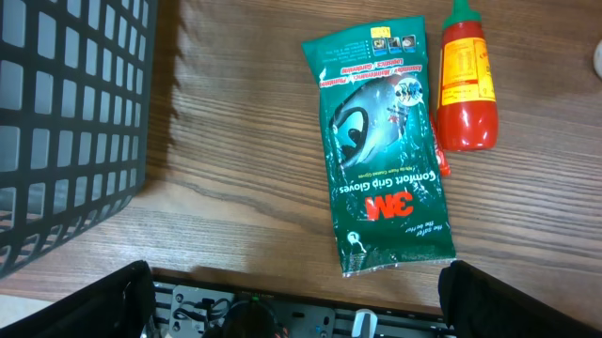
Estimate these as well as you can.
<question>Which sits closer to the frame's left border: the mint-green packet at (x=367, y=60) or the bottle at (x=467, y=108)?</question>
<answer>The mint-green packet.</answer>
<question>Is the bottle at (x=467, y=108)'s pixel column index in the image higher than the mint-green packet at (x=367, y=60)'s?</question>
<answer>Yes.</answer>
